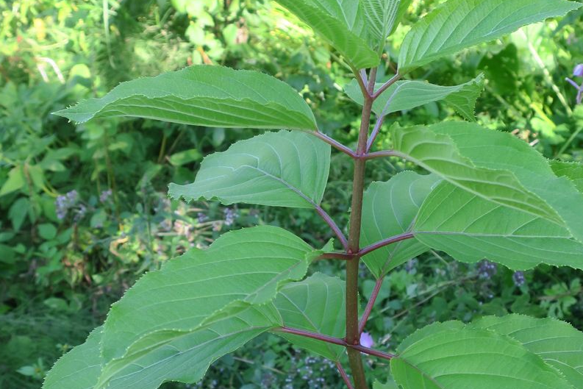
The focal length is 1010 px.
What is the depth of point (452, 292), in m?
1.60
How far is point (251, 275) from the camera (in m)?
0.64
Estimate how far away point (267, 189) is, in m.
0.71
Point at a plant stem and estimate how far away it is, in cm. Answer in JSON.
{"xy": [355, 295], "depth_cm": 69.6}
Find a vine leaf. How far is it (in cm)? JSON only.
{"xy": [204, 100], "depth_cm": 58.5}
